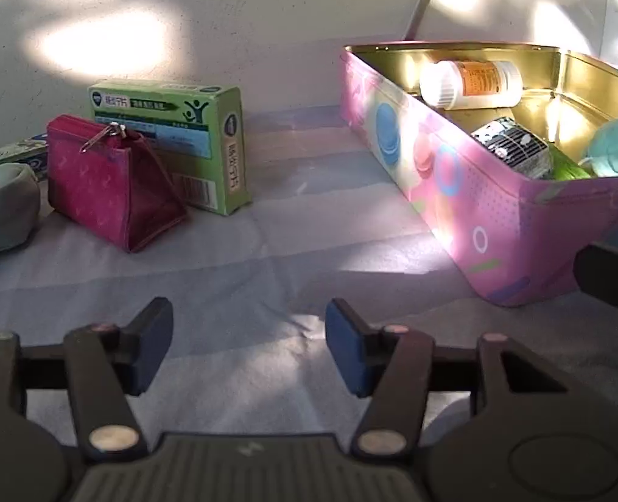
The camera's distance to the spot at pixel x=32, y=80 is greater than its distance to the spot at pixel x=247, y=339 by 0.158 meters.
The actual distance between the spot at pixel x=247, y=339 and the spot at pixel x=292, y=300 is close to 0.034 meters.
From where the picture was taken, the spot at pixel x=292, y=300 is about 0.232 meters away.
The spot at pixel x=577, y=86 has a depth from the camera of 0.468 meters.
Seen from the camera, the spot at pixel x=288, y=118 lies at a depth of 0.437 meters.
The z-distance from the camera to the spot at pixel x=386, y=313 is 0.224 meters.
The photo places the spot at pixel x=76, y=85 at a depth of 0.388 meters.
